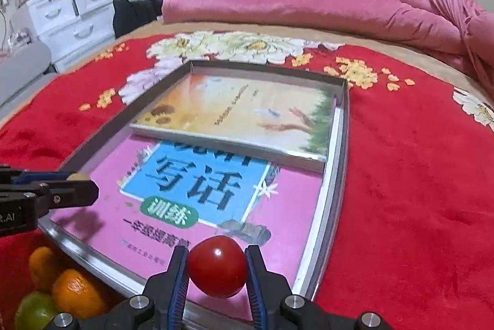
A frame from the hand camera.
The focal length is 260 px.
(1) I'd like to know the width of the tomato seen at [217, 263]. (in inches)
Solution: about 1.0 inches
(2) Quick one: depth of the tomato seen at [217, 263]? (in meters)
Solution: about 0.101 meters
